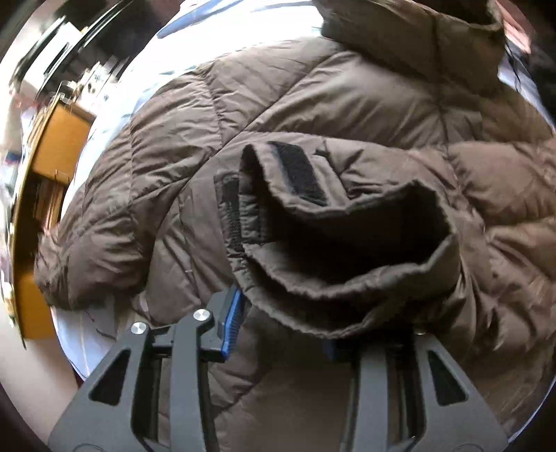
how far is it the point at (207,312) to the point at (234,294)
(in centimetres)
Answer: 1.6 cm
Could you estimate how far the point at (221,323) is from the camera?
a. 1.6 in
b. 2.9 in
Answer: b
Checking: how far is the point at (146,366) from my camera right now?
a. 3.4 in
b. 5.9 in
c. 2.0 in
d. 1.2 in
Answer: c
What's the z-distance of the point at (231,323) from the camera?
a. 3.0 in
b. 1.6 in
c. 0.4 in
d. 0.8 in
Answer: a
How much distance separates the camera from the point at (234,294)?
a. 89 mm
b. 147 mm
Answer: a
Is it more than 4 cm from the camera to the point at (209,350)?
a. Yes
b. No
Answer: a
